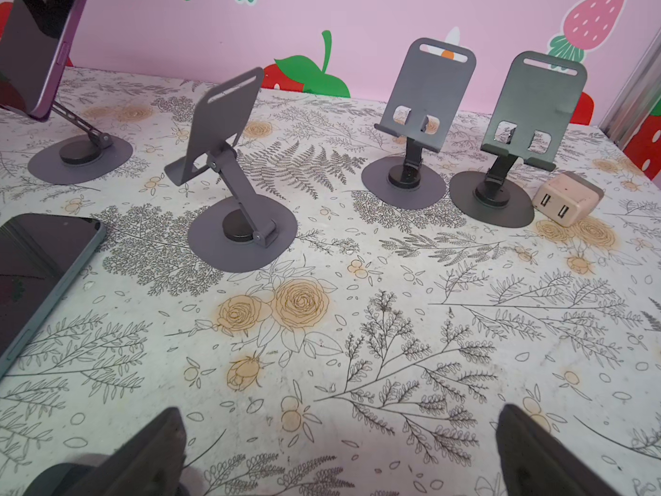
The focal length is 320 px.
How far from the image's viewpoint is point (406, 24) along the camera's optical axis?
0.427 metres

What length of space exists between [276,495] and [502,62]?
53.5cm

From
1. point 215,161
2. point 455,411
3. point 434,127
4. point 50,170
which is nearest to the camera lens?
point 455,411

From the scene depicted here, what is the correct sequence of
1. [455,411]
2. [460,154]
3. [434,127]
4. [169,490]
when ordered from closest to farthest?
1. [169,490]
2. [455,411]
3. [434,127]
4. [460,154]

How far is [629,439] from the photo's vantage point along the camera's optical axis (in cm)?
17.6

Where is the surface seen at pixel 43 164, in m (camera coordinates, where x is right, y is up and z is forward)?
(-0.272, 0.075, 0.311)

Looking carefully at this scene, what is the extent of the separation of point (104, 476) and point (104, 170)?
1.028 ft

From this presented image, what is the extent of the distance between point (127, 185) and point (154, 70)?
0.301 m

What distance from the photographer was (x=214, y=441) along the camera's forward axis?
0.548ft

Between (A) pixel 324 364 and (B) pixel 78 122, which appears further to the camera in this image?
(B) pixel 78 122

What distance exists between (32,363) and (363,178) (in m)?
0.277

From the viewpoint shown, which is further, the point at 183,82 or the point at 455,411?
the point at 183,82

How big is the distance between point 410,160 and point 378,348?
0.659ft

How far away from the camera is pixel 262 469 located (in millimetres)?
160

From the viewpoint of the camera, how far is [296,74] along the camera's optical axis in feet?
1.588

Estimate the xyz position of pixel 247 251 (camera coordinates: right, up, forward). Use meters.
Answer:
(-0.065, -0.003, 0.252)

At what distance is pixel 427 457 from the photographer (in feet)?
0.546

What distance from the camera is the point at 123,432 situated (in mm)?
168

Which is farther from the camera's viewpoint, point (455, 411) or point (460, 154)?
point (460, 154)

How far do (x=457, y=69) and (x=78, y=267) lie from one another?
1.052 feet

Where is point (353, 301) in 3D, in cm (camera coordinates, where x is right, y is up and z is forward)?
(1.7, -3.6, 22.8)

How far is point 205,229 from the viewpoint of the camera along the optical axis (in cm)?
26.6

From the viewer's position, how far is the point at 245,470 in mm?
160
